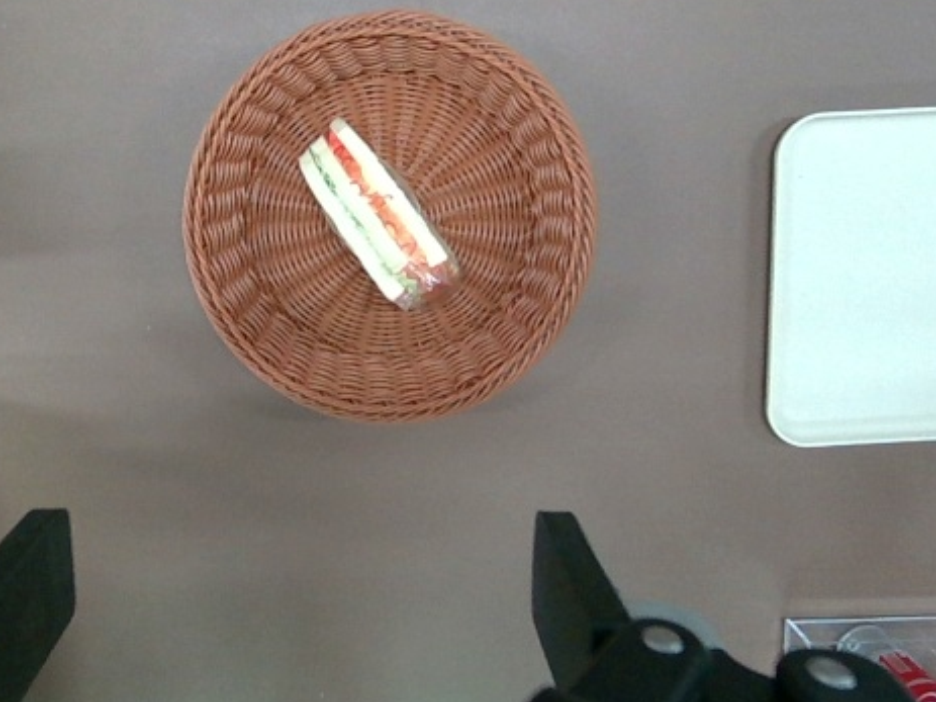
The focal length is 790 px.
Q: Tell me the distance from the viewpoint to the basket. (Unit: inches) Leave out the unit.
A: 23.5
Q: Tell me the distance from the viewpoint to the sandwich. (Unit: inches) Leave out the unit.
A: 20.3
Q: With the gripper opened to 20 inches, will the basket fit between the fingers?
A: yes
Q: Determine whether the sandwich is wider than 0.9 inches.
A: yes
